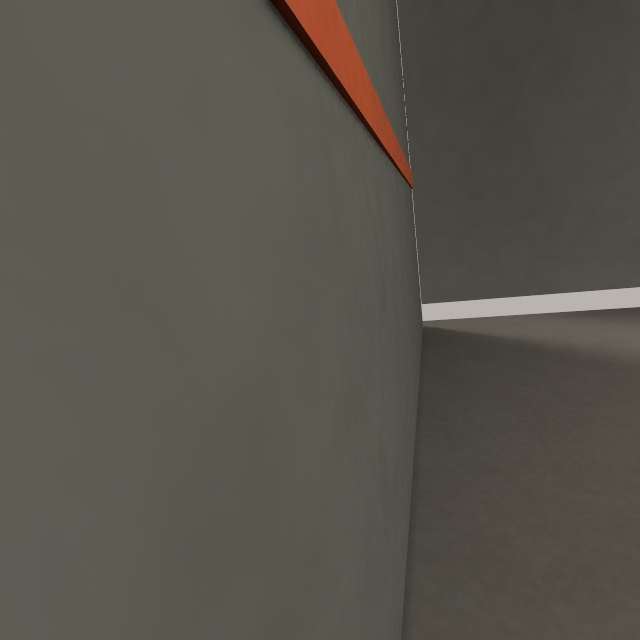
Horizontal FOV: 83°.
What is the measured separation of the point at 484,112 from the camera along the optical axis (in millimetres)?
5366

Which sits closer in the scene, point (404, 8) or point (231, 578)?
point (231, 578)

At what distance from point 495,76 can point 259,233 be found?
20.986 feet

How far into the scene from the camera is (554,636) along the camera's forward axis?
1278 mm

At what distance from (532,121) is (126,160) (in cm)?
652.8

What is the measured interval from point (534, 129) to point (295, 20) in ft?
19.839

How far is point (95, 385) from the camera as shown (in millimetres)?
232

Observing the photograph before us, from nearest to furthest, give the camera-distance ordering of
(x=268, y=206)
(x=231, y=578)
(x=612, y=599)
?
(x=231, y=578), (x=268, y=206), (x=612, y=599)

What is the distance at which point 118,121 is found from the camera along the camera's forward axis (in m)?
0.264

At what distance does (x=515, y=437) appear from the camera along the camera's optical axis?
2390 mm

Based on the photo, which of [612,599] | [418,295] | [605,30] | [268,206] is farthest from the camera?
[605,30]

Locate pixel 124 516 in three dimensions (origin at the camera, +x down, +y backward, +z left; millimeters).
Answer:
(134, -246, 133)

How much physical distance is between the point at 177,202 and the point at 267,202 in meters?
0.194

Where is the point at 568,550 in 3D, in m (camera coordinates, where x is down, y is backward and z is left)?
(1.008, -1.579, -1.086)

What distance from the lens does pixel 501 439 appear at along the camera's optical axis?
7.844ft

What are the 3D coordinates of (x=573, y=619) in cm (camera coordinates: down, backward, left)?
(109.5, -132.1, -92.7)

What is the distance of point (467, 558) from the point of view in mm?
1612

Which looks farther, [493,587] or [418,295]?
[418,295]

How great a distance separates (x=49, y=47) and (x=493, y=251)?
21.059ft

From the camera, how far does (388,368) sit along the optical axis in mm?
1513

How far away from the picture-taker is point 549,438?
2329 millimetres

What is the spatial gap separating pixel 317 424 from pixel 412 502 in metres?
1.656

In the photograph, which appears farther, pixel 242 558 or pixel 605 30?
pixel 605 30
